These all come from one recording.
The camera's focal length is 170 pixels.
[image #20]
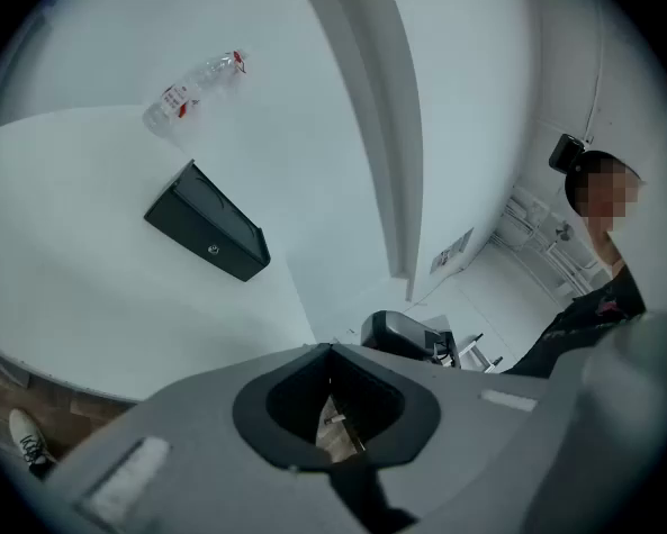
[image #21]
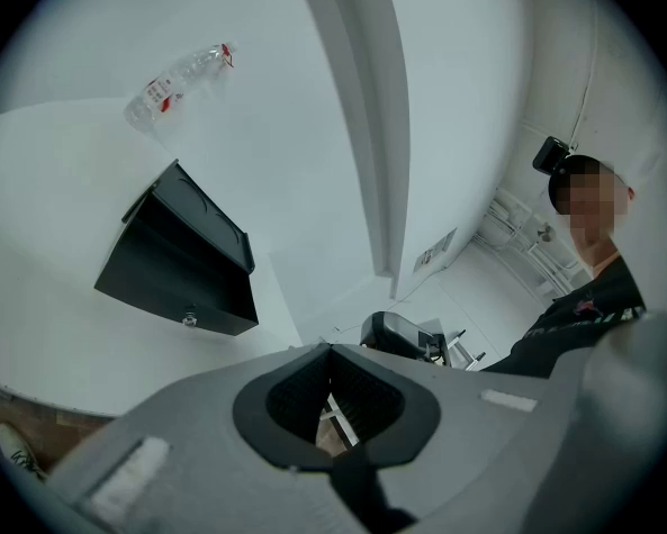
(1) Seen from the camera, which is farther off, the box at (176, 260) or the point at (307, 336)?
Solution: the point at (307, 336)
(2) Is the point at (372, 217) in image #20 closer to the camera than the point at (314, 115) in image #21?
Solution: nope
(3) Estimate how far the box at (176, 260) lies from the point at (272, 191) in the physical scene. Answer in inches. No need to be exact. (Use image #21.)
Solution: 18in
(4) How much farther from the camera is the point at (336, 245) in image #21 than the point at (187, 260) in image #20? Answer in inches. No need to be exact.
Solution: 30in
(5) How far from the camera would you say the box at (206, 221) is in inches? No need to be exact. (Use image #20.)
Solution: 9in
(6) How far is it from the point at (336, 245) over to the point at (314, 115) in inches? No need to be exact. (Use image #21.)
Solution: 26in
